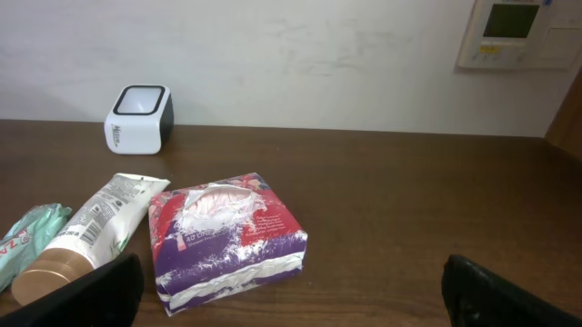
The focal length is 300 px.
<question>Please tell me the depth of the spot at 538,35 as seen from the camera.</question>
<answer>It's 54.4cm away.</answer>
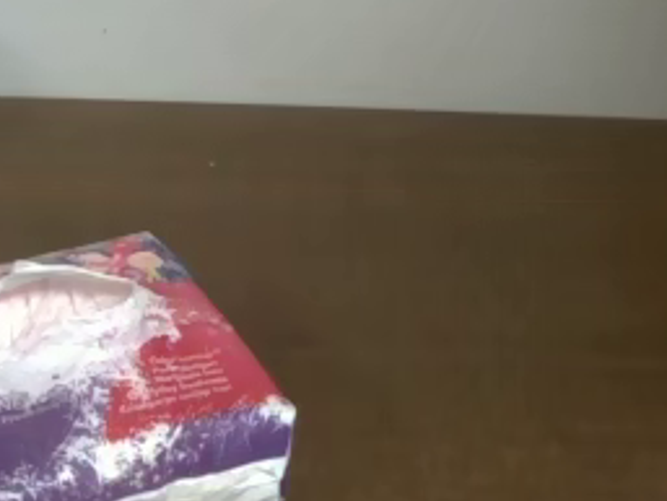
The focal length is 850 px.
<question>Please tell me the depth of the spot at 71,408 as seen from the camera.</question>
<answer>It's 25.7cm away.</answer>
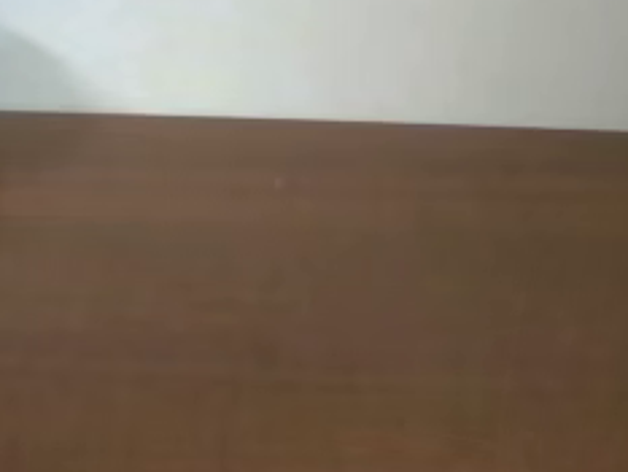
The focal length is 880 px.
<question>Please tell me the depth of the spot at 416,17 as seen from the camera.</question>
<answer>It's 59.9cm away.</answer>
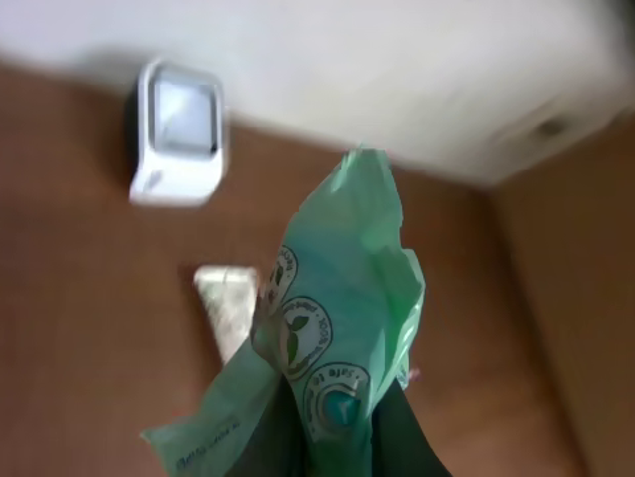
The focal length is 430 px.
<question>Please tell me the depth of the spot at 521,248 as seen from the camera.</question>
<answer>It's 98.9cm away.</answer>
